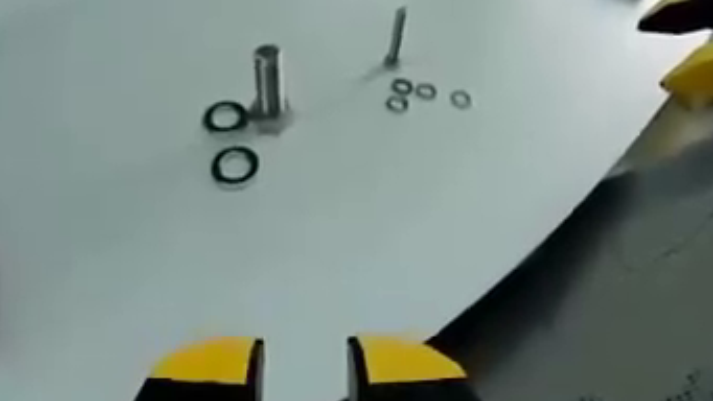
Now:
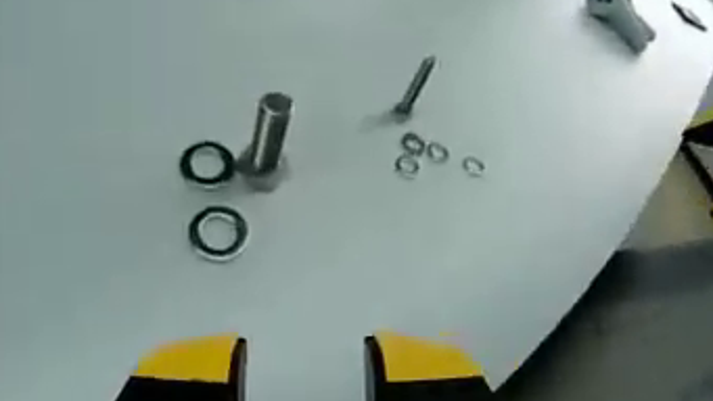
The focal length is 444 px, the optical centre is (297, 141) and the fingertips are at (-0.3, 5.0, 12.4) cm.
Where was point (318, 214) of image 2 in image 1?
[319, 147]
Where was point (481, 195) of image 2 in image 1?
[470, 123]
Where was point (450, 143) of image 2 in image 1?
[438, 82]
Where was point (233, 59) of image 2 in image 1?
[243, 38]
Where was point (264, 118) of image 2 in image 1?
[260, 67]
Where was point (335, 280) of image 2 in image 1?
[336, 199]
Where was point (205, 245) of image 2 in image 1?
[224, 177]
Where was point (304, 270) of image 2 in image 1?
[308, 192]
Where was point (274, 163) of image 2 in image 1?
[278, 108]
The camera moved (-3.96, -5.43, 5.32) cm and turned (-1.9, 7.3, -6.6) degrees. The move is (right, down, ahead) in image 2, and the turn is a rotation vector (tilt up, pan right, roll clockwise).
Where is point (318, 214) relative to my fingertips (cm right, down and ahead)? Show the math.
In image 1: (319, 147)
Lens distortion: small
With the camera's turn undone = (319, 147) rotated by (1.9, -7.3, 6.6) degrees = (262, 132)
Shift in y = 132 - 214 = -82 px
Pixels from centre = 132 - 141 = -9 px
Depth = (focal length * move down - pixels from centre * move ahead) / shift = (444 * (-5.43) - (-9) * 5.32) / (-82) = (-2410.92 - (-47.88)) / (-82) = -2363.04 / (-82) = 28.8 cm
Right of the camera = (x - centre x) * depth / focal length = (318 - 297) * 28.8 / 444 = 1.4 cm
Down from the camera = (y - centre y) * depth / focal length = (214 - 141) * 28.8 / 444 = 4.7 cm
From the fingertips = (right, down, depth) - fingertips = (1.4, 4.7, 28.8) - (-0.3, 5.0, 12.4) = (1.7, -0.3, 16.4) cm
Between the fingers? no
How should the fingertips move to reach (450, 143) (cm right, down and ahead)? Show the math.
In image 1: (438, 82)
Lens distortion: small
With the camera's turn undone = (438, 82) rotated by (1.9, -7.3, 6.6) degrees = (385, 82)
Shift in x = 385 - 450 = -65 px
Pixels from centre = 385 - 297 = 88 px
Depth = (focal length * move right - pixels from centre * move ahead) / shift = (444 * (-3.96) - 88 * 5.32) / (-65) = (-1758.24 - 468.16) / (-65) = -2226.4 / (-65) = 34.3 cm
Right of the camera ~ 12.3 cm
Down from the camera ~ 0.2 cm
From the fingertips = (right, down, depth) - fingertips = (12.3, 0.2, 34.3) - (-0.3, 5.0, 12.4) = (12.6, -4.8, 21.9) cm
Between the fingers? no
